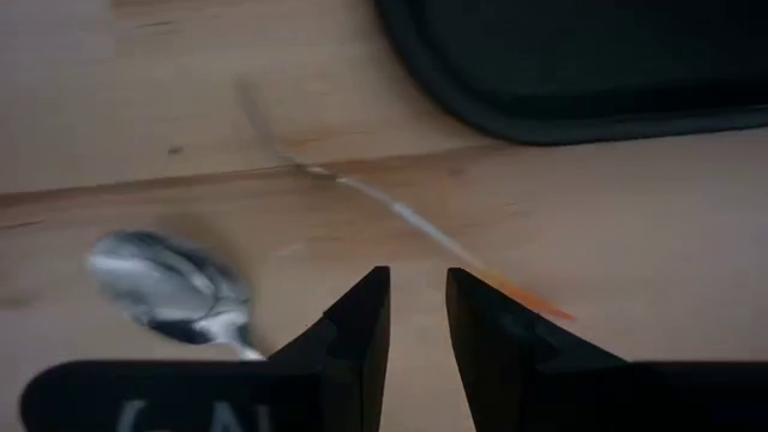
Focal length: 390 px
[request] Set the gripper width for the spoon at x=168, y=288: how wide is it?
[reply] 3.9 centimeters
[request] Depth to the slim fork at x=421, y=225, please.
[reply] 17.0 centimeters
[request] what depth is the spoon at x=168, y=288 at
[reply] 15.2 centimeters
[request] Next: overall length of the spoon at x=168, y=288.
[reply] 6.8 centimeters
